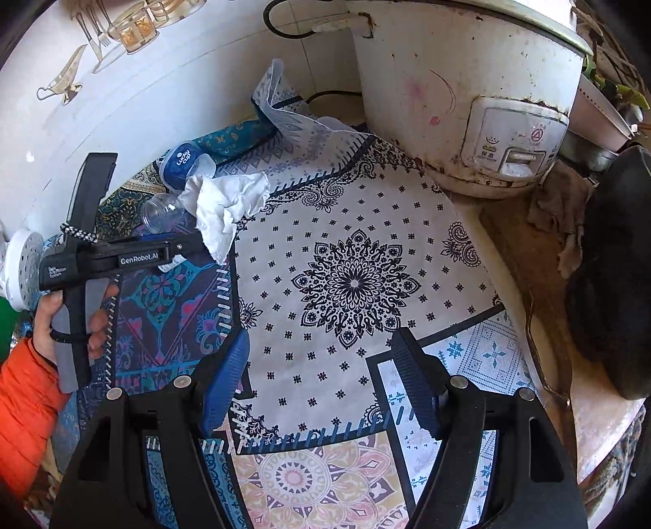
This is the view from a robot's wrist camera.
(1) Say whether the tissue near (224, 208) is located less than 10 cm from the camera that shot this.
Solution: No
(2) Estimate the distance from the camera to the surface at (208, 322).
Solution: 21.6 cm or so.
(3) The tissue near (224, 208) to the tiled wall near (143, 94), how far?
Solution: Roughly 23.0 cm in a straight line.
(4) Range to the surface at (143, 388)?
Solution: It's 19.5 cm away.
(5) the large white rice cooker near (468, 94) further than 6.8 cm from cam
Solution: Yes
